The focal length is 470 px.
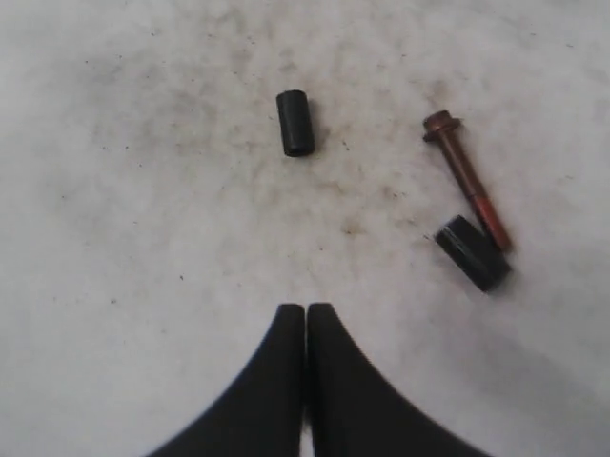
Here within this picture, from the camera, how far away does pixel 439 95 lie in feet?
0.841

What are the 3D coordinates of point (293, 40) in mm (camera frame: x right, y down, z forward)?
(-8, -103, 287)

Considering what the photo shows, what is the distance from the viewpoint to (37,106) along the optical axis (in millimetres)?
333

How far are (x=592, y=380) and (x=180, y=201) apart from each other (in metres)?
0.233

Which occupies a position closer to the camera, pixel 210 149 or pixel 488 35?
pixel 488 35

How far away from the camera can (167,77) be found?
0.307 metres

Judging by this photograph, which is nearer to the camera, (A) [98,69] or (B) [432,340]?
(B) [432,340]

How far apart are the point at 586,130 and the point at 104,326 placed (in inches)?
11.30

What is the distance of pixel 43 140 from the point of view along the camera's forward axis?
32.6 centimetres

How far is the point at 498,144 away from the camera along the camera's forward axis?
24.3 centimetres

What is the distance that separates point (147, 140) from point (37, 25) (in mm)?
138

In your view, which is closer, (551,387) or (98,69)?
(551,387)

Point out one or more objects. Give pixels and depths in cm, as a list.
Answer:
- loose sleeve [295, 122]: 26.0 cm

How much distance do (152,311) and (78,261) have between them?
63mm

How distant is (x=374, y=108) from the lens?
10.44 inches

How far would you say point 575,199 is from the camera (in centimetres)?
22.8

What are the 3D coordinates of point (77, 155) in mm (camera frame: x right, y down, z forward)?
(-153, -35, 316)

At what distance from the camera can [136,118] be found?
30.8 centimetres
